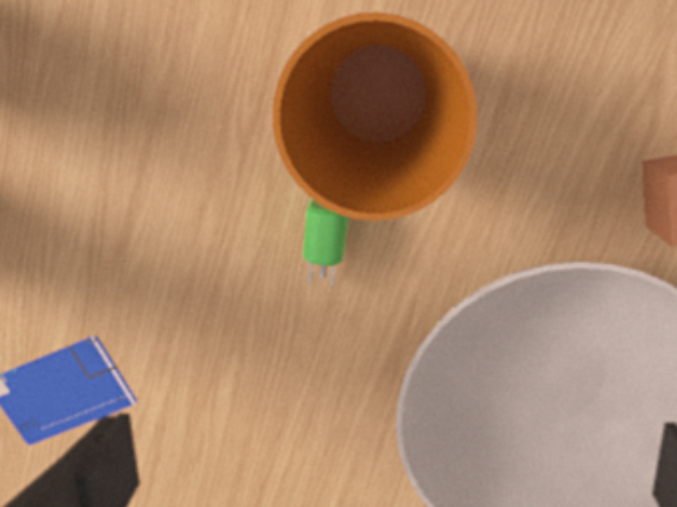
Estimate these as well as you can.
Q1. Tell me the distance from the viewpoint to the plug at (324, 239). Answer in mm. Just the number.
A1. 378

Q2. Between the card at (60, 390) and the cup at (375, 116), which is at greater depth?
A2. card

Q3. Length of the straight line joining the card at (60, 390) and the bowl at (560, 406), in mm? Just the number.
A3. 328

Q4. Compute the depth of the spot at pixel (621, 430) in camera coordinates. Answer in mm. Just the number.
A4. 430

